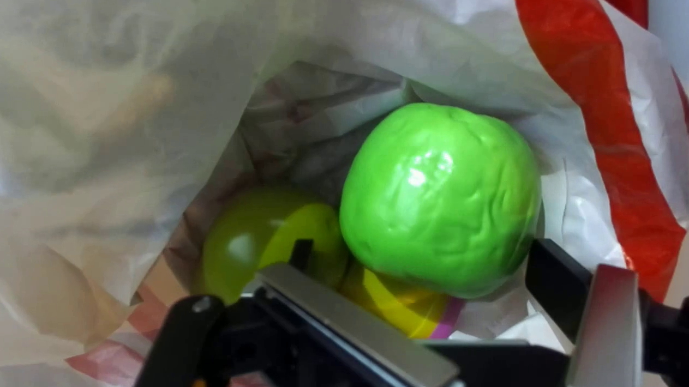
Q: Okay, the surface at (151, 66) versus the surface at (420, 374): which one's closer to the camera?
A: Going with the surface at (420, 374).
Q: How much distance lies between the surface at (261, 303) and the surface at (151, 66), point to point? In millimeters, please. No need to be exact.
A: Roughly 73 mm.
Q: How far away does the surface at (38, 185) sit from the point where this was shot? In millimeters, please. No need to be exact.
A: 117 mm.
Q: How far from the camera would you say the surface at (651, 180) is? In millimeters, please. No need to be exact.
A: The depth is 126 mm.
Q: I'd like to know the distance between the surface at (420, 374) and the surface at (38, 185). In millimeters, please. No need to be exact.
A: 117 mm
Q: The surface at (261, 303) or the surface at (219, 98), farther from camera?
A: My answer is the surface at (219, 98).
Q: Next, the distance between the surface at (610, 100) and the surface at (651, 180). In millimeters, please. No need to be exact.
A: The distance is about 31 mm.
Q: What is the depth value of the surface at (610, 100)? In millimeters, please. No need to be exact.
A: Looks like 117 mm.
